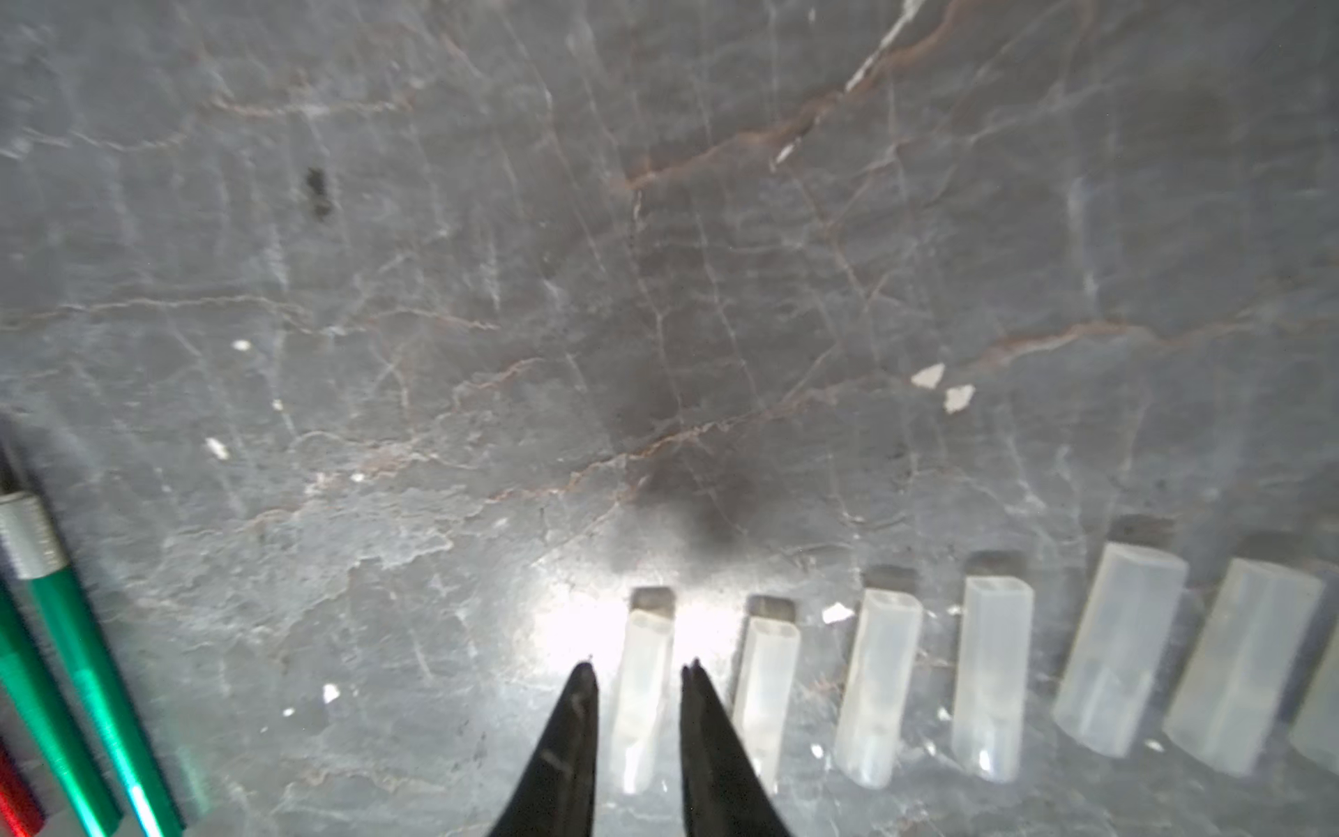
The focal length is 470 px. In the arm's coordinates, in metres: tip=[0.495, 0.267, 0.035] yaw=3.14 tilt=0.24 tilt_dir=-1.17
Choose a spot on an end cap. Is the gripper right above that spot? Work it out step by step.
End cap: pixel (646, 696)
Where the gripper would land: (655, 621)
Gap right in the image ≈ -0.002 m
Gap up in the image ≈ -0.021 m
Image right, in the arm's axes = (cos(yaw), sin(yaw)) = (cos(3.14), sin(3.14)) = (-1.000, 0.002)
Image up, in the arm's axes = (-sin(yaw), cos(yaw)) = (-0.002, -1.000)
Move = gap right × image right + gap up × image up = -0.002 × (-1.000, 0.002) + (-0.021) × (-0.002, -1.000) = (0.002, 0.021) m
New position = tip + move = (0.495, 0.267) + (0.002, 0.021) = (0.497, 0.288) m
Length of the move = √(0.002² + 0.021²) = 0.021 m
Lined up (within 0.02 m)? 0.021 ≥ 0.02, so no
